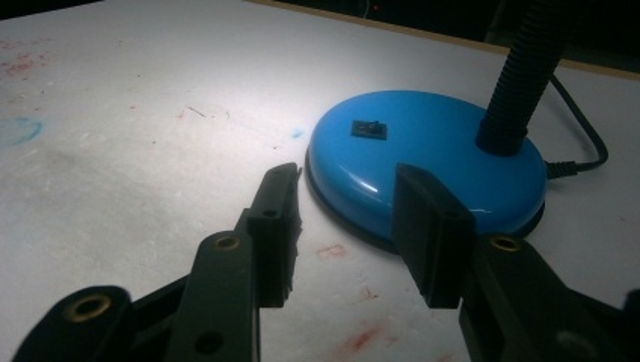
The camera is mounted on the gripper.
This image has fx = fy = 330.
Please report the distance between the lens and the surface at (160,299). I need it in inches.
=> 2.5 inches
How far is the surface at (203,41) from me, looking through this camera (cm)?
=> 38.3 centimeters
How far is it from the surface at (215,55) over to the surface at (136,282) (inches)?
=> 10.9 inches
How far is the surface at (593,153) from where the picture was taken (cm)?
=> 23.9 centimeters
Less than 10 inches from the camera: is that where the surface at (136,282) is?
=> yes
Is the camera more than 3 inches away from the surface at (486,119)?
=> yes
